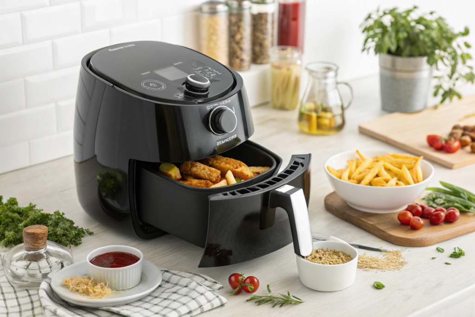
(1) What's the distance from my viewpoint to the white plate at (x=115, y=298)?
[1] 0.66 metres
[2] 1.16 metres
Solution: 2
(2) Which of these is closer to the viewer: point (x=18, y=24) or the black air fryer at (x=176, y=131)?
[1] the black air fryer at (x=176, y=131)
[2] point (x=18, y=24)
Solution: 1
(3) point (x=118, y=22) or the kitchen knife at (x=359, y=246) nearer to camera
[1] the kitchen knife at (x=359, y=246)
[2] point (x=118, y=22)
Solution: 1
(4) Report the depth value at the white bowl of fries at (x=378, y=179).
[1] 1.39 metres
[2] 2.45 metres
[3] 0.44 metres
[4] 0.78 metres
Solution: 1
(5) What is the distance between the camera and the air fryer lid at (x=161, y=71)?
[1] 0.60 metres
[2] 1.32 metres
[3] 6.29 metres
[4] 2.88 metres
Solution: 2
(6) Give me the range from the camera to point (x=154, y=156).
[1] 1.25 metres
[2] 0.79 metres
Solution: 1
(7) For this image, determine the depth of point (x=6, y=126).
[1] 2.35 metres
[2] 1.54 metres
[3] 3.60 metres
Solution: 2
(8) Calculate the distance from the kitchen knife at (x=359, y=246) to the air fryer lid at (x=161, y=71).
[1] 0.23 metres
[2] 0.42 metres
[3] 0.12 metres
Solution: 2
